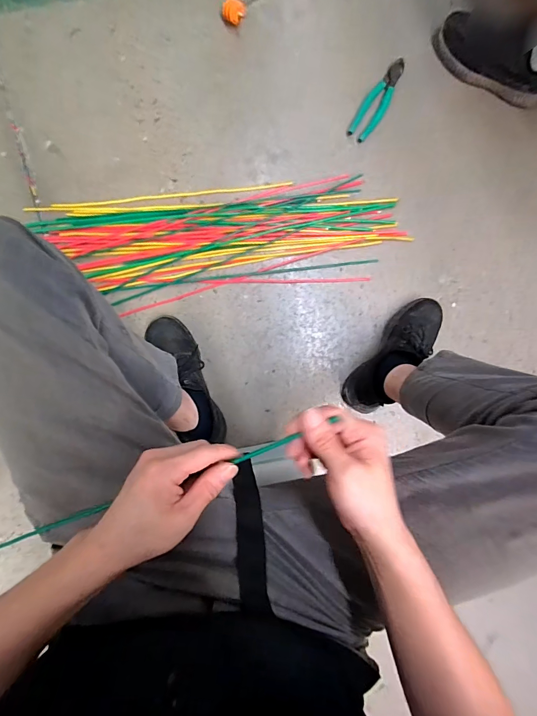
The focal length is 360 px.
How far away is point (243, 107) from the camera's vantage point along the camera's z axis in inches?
29.21

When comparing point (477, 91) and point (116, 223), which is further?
point (477, 91)

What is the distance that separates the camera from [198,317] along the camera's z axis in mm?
759

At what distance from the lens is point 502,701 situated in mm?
295

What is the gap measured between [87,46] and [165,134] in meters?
0.240

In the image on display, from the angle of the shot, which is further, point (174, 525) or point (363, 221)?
point (363, 221)

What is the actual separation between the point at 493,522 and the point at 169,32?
102.0cm

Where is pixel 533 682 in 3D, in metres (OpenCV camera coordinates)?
(0.786, 0.961, 1.069)

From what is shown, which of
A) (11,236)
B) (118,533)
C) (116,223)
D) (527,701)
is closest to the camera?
(118,533)

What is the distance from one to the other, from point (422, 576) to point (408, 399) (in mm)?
328

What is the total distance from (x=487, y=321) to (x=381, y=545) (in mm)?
698

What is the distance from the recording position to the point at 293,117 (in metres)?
0.768

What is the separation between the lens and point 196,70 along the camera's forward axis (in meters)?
0.745

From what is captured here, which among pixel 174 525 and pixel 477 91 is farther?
pixel 477 91

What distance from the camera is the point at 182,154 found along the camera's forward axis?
754mm

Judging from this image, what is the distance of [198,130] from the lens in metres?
0.744

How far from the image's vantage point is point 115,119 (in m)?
0.728

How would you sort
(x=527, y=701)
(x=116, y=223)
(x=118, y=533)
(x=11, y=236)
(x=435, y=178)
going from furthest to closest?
(x=527, y=701) > (x=435, y=178) > (x=116, y=223) > (x=11, y=236) > (x=118, y=533)

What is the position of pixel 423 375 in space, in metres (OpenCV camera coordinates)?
(0.246, 0.027, 0.572)

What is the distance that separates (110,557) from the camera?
279 mm

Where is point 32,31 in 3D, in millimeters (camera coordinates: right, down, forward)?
(-479, -662, 732)

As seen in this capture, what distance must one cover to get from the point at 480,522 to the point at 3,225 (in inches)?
20.65

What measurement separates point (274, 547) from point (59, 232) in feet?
2.310
